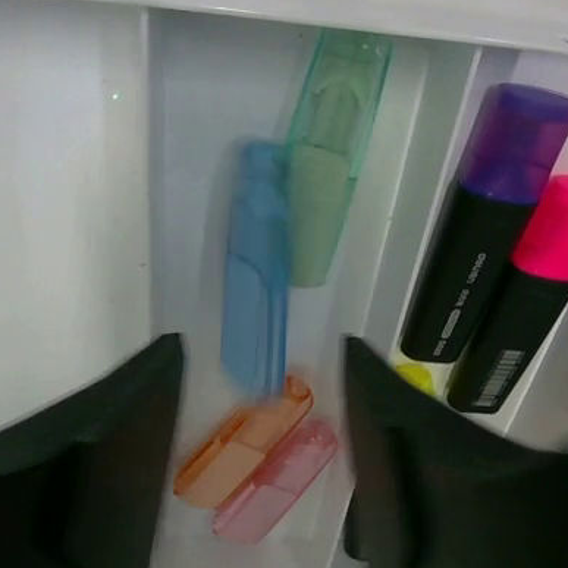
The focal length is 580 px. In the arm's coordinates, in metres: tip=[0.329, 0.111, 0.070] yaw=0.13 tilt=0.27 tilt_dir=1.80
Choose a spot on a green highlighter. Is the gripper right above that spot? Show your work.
Green highlighter: pixel (332, 122)
Spot straight below the gripper: (264, 276)
Error right in the image ≈ 0.020 m
Error up in the image ≈ 0.041 m
Image right, in the arm's axes = (cos(yaw), sin(yaw)) = (cos(0.13), sin(0.13)) = (0.992, 0.130)
Image up, in the arm's axes = (-sin(yaw), cos(yaw)) = (-0.130, 0.992)
Move = error right × image right + error up × image up = 0.020 × (0.992, 0.130) + 0.041 × (-0.130, 0.992) = (0.015, 0.043) m
Target = tip + move = (0.329, 0.111) + (0.015, 0.043) = (0.344, 0.154) m
Length of the move = √(0.015² + 0.043²) = 0.046 m
Lined up (within 0.02 m)? 0.046 ≥ 0.02, so no
